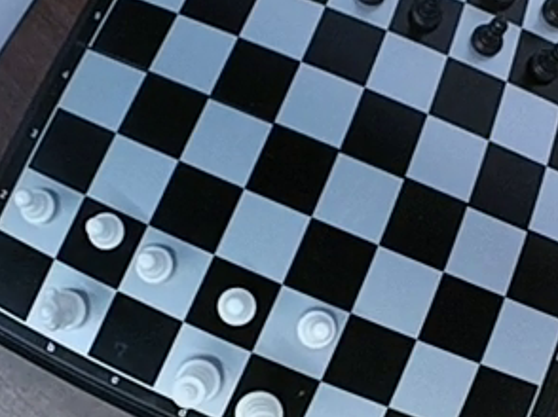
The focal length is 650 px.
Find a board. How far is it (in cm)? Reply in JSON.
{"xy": [323, 156], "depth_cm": 28.2}
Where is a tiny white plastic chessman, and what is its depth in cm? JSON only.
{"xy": [259, 412], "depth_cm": 24.6}
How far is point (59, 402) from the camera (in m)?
0.27
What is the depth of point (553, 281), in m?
0.26
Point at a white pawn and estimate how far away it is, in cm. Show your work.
Location: (200, 378)
Opposite edges: (173, 382), (221, 382)
Apparent size = 221 - 173 = 48 px
True size ~ 2.0 cm
Depth = focal length * true size / apparent size = 650 * 2.0 / 48 = 27.1 cm
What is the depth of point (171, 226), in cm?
27.6
